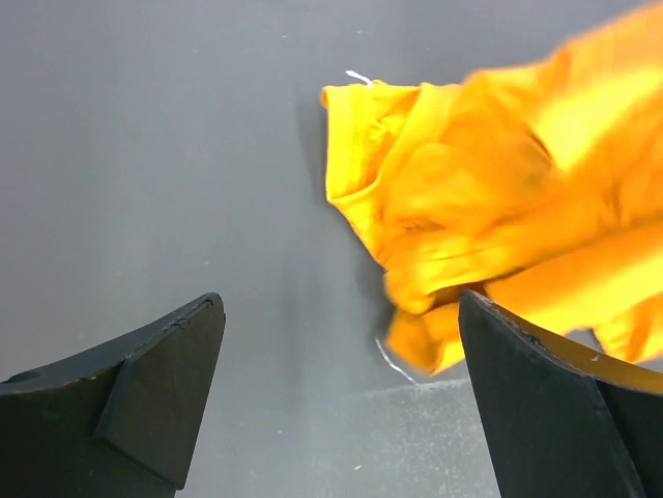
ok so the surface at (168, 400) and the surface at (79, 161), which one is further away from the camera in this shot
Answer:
the surface at (79, 161)
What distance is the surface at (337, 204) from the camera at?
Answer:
265 millimetres
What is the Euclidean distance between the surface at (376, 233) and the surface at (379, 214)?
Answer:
13 millimetres
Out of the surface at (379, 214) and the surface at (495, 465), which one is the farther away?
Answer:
the surface at (379, 214)
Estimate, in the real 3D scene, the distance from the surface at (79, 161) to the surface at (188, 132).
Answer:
70 millimetres
